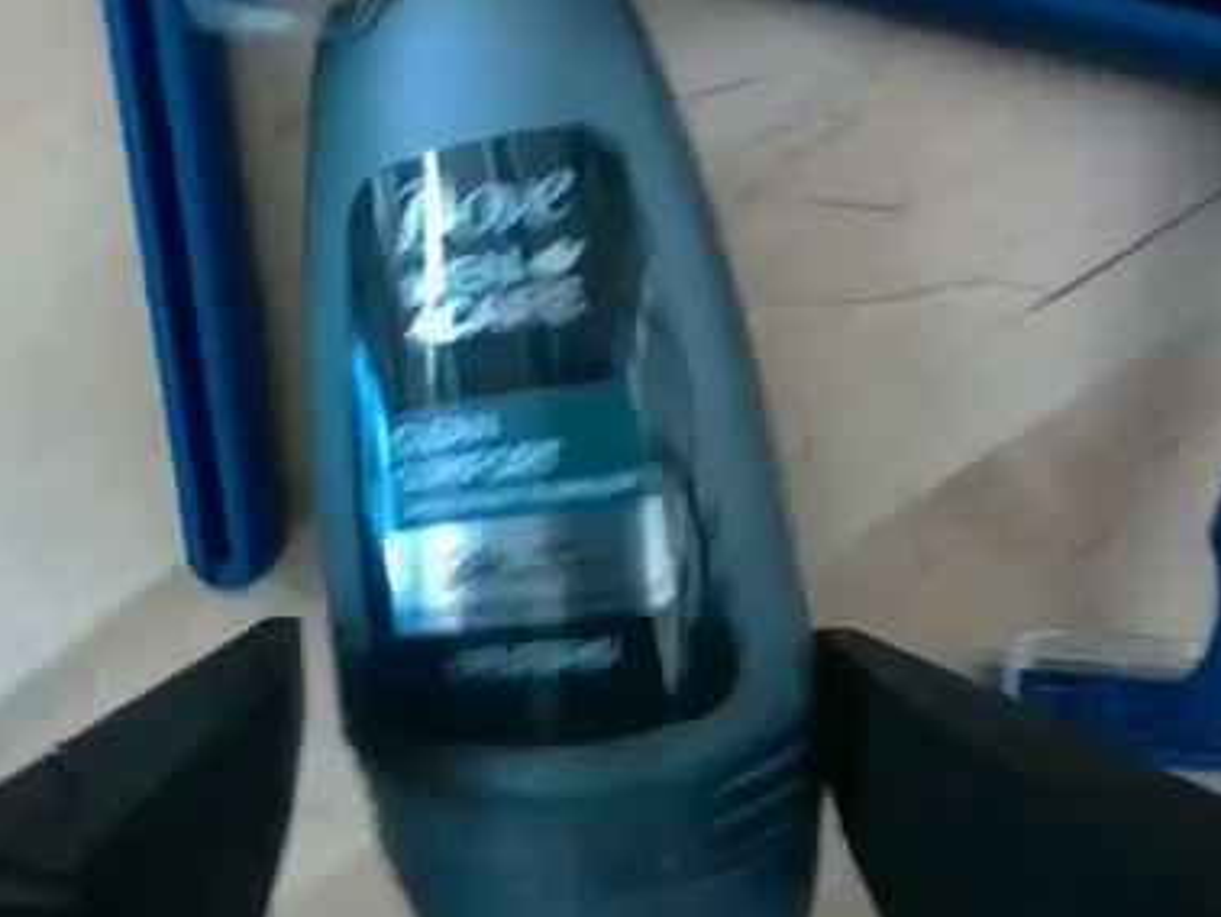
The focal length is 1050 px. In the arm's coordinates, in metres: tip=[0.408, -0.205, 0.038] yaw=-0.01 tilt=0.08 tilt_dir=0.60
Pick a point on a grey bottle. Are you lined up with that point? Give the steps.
Grey bottle: pixel (534, 476)
Where the gripper would land: (561, 665)
Error right in the image ~ -0.004 m
Error up in the image ~ 0.024 m
Image right, in the arm's axes = (cos(yaw), sin(yaw)) = (cos(-0.01), sin(-0.01)) = (1.000, -0.010)
Image up, in the arm's axes = (-sin(yaw), cos(yaw)) = (0.010, 1.000)
Move = error right * image right + error up * image up = -0.004 * (1.000, -0.010) + 0.024 * (0.010, 1.000) = (-0.004, 0.024) m
New position = tip + move = (0.408, -0.205) + (-0.004, 0.024) = (0.404, -0.181) m
Length of the move = sqrt((-0.004)**2 + 0.024**2) = 0.024 m
Lined up (within 0.02 m)? 0.024 >= 0.02, so no
